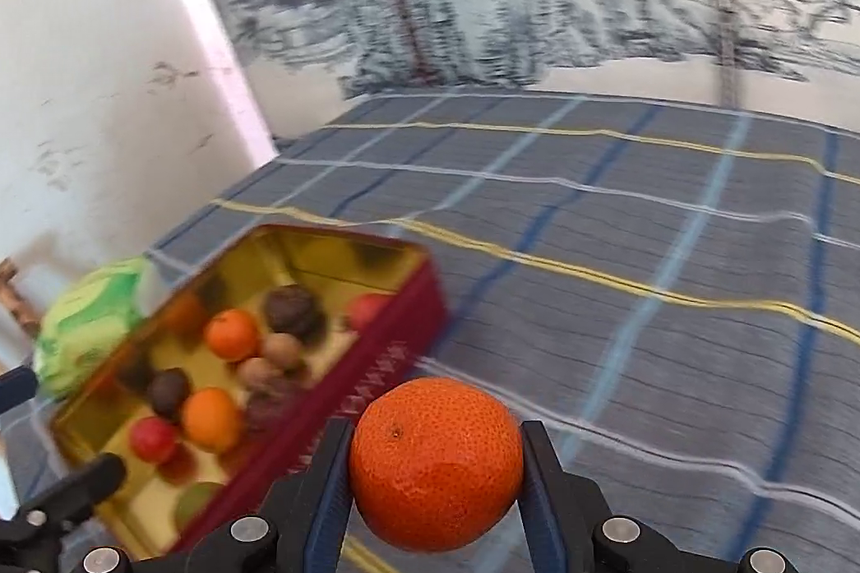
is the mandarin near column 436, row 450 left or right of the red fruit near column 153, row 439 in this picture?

right

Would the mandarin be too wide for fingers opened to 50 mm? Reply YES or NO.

NO

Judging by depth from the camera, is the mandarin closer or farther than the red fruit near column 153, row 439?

closer

